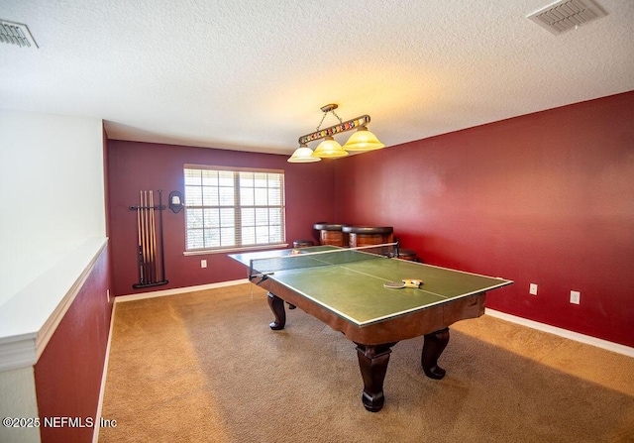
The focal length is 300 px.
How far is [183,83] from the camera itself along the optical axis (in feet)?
7.78

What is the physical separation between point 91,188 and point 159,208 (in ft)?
3.84

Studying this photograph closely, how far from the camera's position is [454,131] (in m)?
3.91

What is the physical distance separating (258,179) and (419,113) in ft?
9.76

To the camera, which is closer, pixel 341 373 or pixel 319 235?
pixel 341 373

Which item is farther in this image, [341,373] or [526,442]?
[341,373]

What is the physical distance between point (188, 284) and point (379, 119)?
363 cm

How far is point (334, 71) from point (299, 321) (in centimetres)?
250

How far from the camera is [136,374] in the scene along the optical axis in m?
2.36

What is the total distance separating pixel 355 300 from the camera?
1.80 metres

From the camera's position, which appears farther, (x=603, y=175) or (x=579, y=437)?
(x=603, y=175)

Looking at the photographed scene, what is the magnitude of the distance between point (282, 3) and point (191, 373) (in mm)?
2564

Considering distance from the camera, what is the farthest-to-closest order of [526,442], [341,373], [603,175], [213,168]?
[213,168] > [603,175] > [341,373] > [526,442]

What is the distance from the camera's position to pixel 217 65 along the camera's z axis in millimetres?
2074

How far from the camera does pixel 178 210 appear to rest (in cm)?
450

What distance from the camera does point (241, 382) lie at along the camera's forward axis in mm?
2234

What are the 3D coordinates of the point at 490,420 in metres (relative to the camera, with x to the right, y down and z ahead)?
(1.05, 1.20, 1.81)

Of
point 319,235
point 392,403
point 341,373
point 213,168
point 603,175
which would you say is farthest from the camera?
point 319,235

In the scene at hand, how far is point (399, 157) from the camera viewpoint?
4703mm

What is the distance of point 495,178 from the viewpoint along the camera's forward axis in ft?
11.6

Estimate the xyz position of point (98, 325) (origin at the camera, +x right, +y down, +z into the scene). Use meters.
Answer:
(-1.53, 0.73, 2.10)

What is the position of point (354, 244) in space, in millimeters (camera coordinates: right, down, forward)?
(566, 347, 4578)

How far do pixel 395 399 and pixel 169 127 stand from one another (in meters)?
3.65
